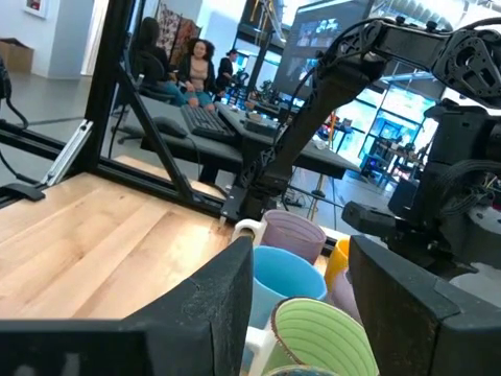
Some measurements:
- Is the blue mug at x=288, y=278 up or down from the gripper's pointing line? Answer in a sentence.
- Move down.
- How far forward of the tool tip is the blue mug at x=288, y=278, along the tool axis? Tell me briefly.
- 21.5 cm or so.
